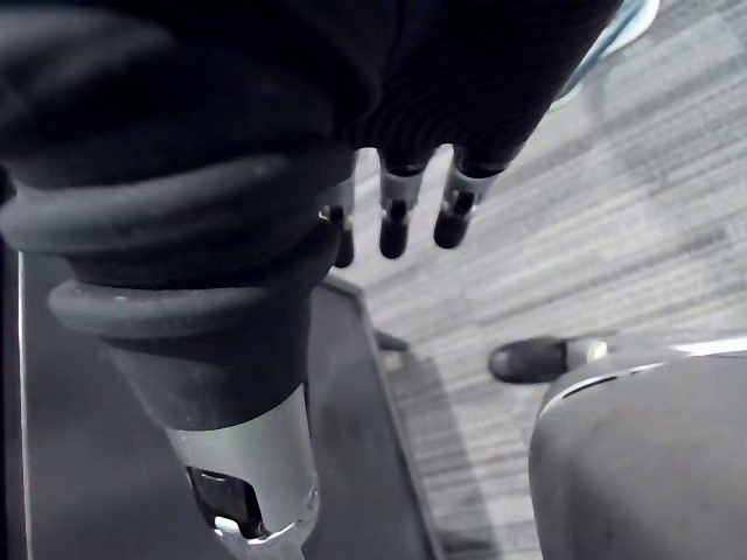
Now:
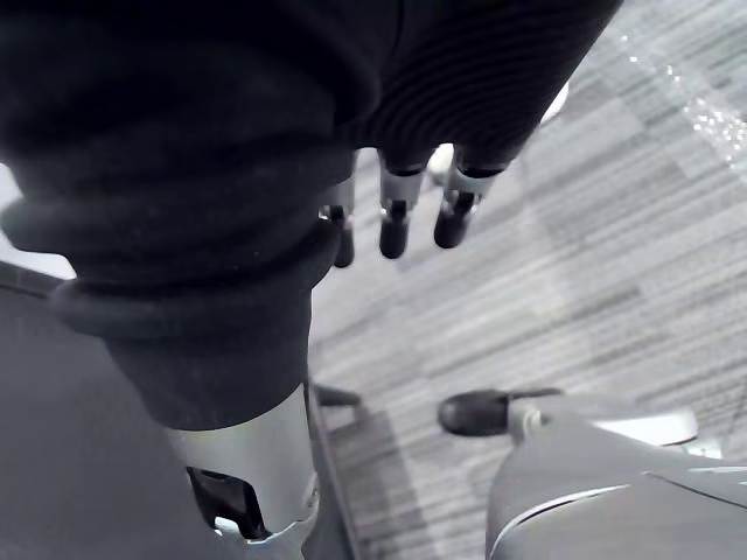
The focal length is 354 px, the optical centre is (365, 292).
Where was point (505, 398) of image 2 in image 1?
[564, 344]
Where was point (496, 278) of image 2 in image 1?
[561, 221]
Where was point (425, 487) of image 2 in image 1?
[473, 430]
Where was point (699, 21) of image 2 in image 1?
out of view
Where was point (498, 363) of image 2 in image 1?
[558, 311]
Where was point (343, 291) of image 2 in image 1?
hidden
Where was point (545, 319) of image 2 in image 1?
[615, 264]
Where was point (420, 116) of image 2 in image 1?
on the gripper
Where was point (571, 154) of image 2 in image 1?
[657, 79]
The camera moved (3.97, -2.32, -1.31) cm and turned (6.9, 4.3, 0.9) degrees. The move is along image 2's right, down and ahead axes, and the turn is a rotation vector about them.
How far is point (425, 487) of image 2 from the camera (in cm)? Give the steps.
In image 1: (473, 430)
Lens distortion: small
Corrected for the turn = (473, 430) rotated by (-6.9, -4.3, -0.9) degrees = (452, 477)
Disparity in x = 452 − 425 = 27 px
Pixels from centre = 452 − 365 = 87 px
Depth = (focal length × move right − pixels from centre × move ahead) / disparity = (354 × 3.97 − 87 × (-1.31)) / 27 = (1405.38 − (-113.97)) / 27 = 1519.35 / 27 = 56.3 cm
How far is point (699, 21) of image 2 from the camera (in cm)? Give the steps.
In image 1: out of view, so can't triangulate
Depth ≈ 54.6 cm
